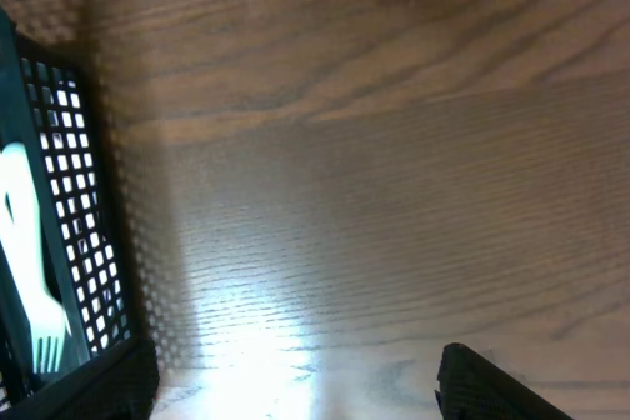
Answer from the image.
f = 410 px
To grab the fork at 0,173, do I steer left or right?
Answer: Left.
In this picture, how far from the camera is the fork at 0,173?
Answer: Approx. 10.8 in.
